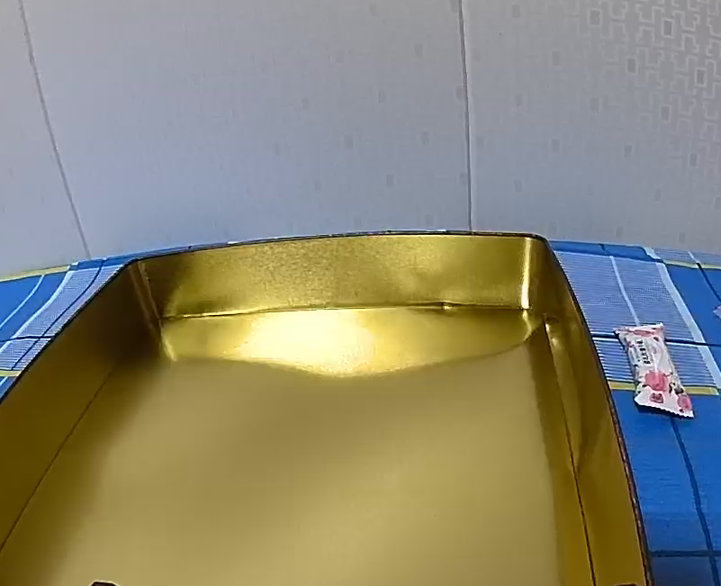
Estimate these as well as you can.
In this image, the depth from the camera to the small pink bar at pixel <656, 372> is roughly 25.7 centimeters.
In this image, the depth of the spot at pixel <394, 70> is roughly 42.3 centimeters.
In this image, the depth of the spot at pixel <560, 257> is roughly 39.9 centimeters.
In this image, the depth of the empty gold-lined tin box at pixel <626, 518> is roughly 14.5 centimeters.
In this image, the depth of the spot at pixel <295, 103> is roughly 44.6 centimeters.
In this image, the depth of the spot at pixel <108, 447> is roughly 27.1 centimeters.
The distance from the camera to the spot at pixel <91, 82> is 45.0 centimeters.
